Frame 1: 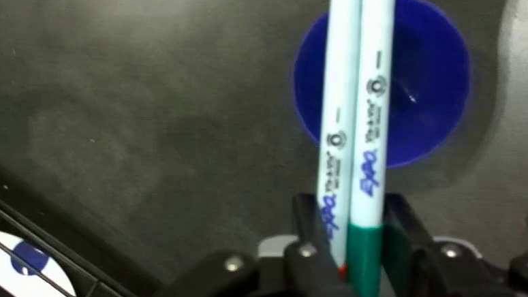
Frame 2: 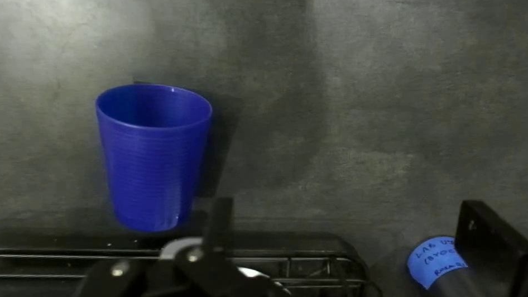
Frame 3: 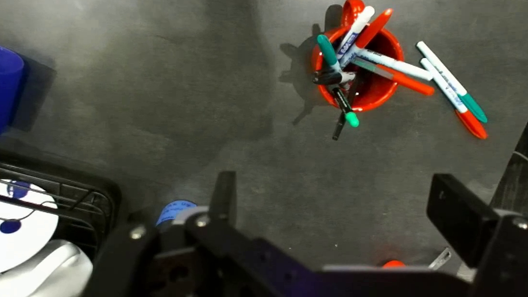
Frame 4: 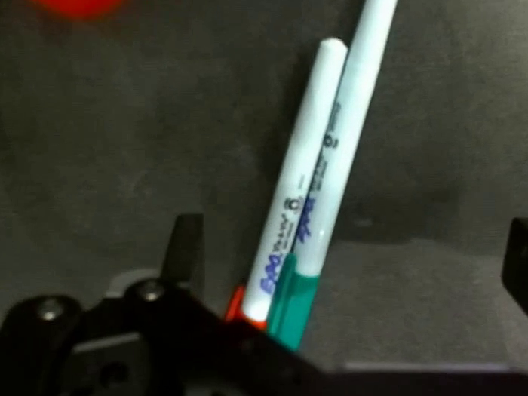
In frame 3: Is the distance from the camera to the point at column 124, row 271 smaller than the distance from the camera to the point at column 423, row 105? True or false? True
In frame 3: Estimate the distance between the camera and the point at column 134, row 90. The point at column 134, row 90 has a depth from the camera of 449 mm.
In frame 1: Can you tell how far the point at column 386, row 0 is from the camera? Along the camera's viewing axis, the point at column 386, row 0 is 158 mm out.
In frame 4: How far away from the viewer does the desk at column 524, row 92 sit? The camera is separated from the desk at column 524, row 92 by 167 mm.
